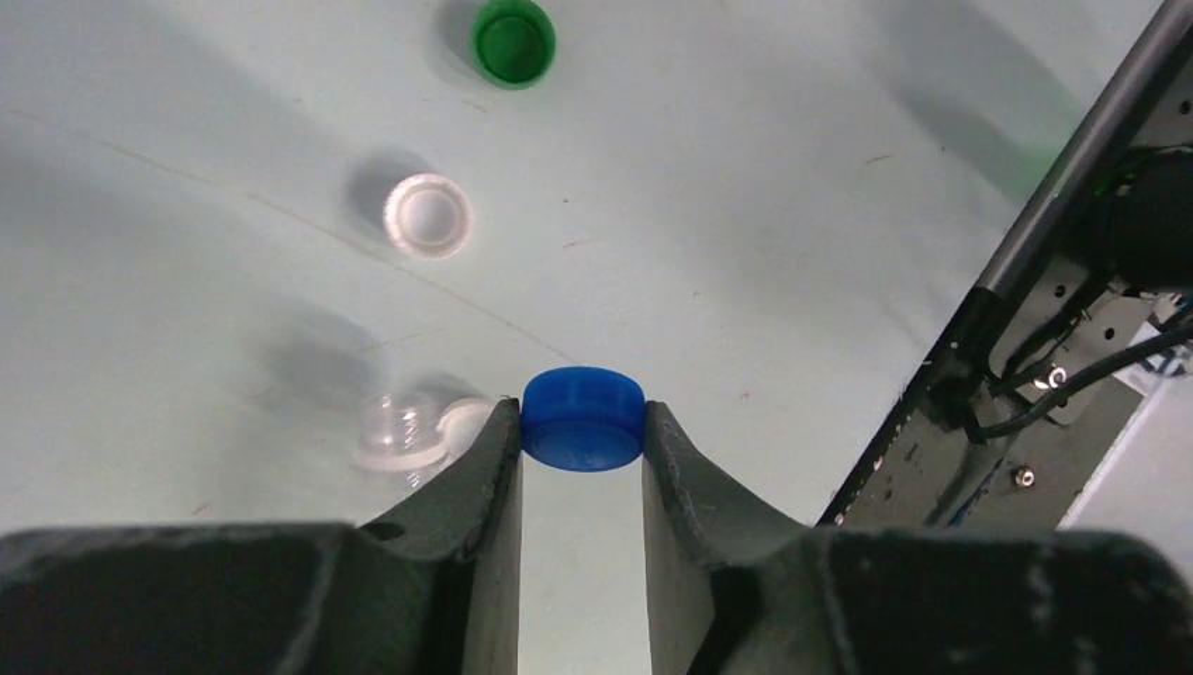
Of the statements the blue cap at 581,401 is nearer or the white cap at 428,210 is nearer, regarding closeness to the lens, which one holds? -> the blue cap is nearer
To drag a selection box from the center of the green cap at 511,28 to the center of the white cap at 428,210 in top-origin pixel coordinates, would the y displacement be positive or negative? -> positive
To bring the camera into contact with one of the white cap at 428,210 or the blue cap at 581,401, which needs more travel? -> the white cap
